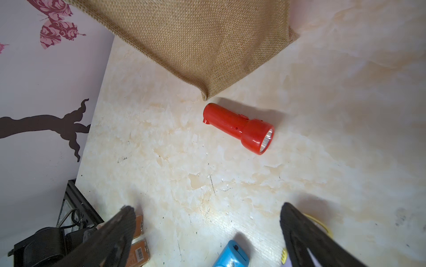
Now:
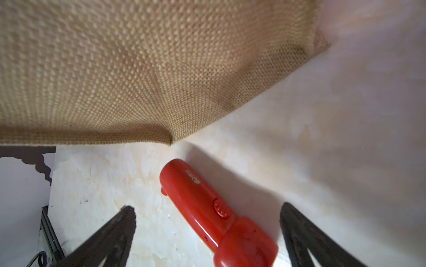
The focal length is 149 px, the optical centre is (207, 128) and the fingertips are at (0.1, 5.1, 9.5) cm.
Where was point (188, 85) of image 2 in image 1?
[232, 48]
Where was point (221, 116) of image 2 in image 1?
[241, 76]
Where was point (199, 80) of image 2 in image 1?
[238, 46]
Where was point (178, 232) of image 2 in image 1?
[209, 153]
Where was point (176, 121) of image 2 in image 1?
[215, 78]
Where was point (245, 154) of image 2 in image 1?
[255, 96]
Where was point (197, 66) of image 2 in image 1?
[239, 38]
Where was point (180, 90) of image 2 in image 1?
[227, 52]
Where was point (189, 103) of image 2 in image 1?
[228, 62]
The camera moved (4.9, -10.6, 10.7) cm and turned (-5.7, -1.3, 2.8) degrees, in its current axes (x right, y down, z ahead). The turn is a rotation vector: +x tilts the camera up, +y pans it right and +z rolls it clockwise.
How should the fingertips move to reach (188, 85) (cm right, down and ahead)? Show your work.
Match in image 1: (232, 48)
Lens distortion: small, but non-square pixels can throw off triangulation
Depth ≈ 9.7 cm
Right of the camera ≈ -1.3 cm
Down from the camera ≈ -2.6 cm
Offset = (right, down, depth) − fingertips = (-1.3, -2.6, 9.7) − (0.1, 5.1, 9.5) = (-1.4, -7.7, 0.2) cm
Would closing now pinch that exact spot? no
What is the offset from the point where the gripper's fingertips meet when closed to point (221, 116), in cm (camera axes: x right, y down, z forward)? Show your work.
Match in image 1: (241, 76)
Lens distortion: small, but non-square pixels can throw off triangulation
Depth ≈ 15.7 cm
Right of the camera = (x − centre x) × depth ÷ focal length = (221 − 207) × 15.7 ÷ 149 = 1.5 cm
Down from the camera = (y − centre y) × depth ÷ focal length = (116 − 128) × 15.7 ÷ 149 = -1.3 cm
Offset = (right, down, depth) − fingertips = (1.5, -1.3, 15.7) − (0.1, 5.1, 9.5) = (1.4, -6.4, 6.2) cm
Would closing now pinch that exact spot? no
